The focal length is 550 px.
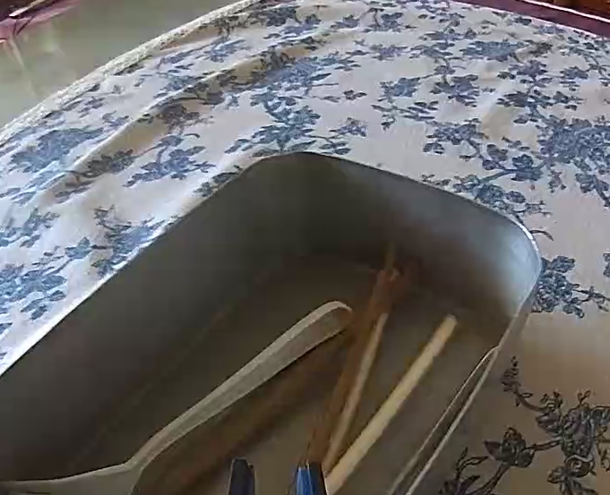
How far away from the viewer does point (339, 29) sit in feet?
1.74

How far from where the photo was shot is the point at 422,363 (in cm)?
20.4

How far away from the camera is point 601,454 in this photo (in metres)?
0.17

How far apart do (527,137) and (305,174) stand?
0.619 ft

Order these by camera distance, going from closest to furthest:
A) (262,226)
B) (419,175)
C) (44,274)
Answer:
1. (262,226)
2. (44,274)
3. (419,175)

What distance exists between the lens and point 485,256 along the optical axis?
7.82 inches

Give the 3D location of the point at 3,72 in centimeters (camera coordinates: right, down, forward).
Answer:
(-36.5, -23.4, 59.1)

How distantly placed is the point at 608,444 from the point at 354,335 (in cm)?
10.9

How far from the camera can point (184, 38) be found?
1.795 ft

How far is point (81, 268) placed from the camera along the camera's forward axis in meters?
0.27

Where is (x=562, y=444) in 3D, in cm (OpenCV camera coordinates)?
(9.4, 6.7, 17.5)

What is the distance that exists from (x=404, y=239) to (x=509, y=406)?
0.08m

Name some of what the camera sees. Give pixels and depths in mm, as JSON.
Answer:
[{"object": "metal tray", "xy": [132, 277], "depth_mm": 185}, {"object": "cream fork", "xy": [177, 430], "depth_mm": 177}]

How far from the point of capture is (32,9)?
53.38 inches

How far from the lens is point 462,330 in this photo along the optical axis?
214mm

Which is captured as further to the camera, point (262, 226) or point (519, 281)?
point (262, 226)

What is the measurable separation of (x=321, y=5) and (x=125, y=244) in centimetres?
45.1

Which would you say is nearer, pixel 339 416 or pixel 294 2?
pixel 339 416
